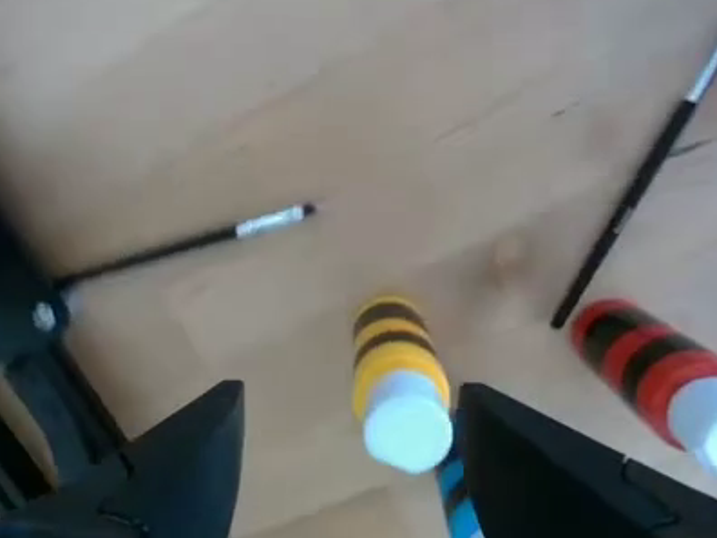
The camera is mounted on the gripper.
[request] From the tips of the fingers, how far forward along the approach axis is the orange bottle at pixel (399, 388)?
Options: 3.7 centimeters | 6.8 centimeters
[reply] 6.8 centimeters
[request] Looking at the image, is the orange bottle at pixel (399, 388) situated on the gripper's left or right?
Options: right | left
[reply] right
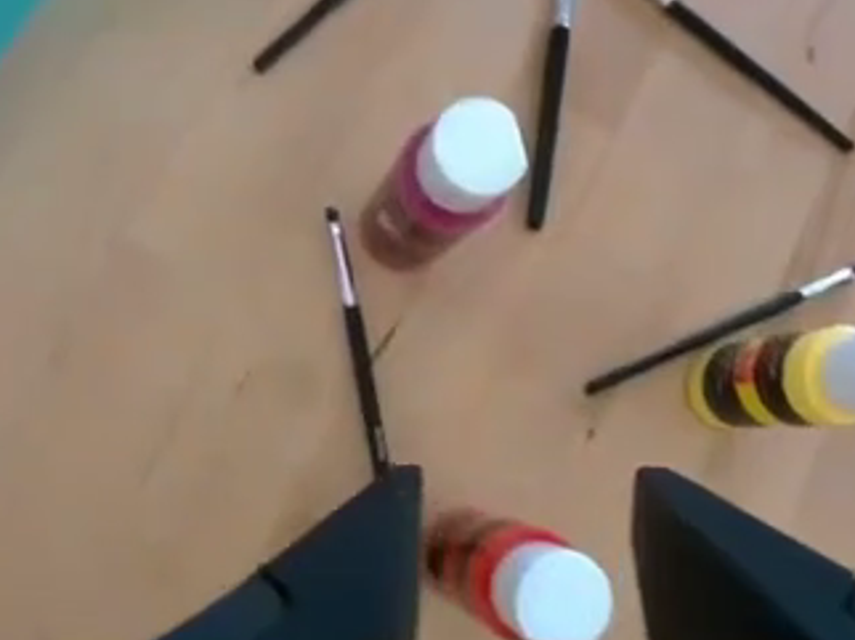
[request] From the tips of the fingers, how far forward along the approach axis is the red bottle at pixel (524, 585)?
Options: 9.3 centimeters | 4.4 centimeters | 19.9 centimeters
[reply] 9.3 centimeters
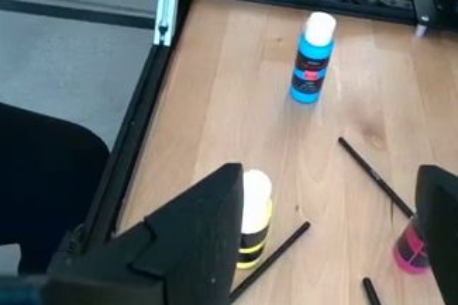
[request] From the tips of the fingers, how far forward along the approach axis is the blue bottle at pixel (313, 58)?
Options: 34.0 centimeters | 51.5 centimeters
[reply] 34.0 centimeters
